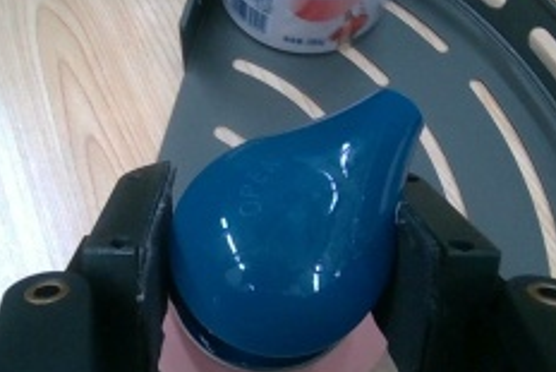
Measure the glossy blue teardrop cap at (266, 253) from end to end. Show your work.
Real size ≈ 4.1 cm
Edges: (175, 289), (397, 204)
Size in pixels = sqrt((397 - 175)^2 + (289 - 204)^2) = 238 px
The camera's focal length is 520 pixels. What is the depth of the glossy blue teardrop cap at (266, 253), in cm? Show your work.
Depth = focal length * real size / size in pixels = 520 * 4.1 / 238 = 9.0 cm
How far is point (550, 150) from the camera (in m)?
0.254
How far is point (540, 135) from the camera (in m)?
0.257
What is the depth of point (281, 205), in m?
0.087
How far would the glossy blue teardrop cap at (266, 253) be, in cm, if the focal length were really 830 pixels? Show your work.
Depth = focal length * real size / size in pixels = 830 * 4.1 / 238 = 14.3 cm
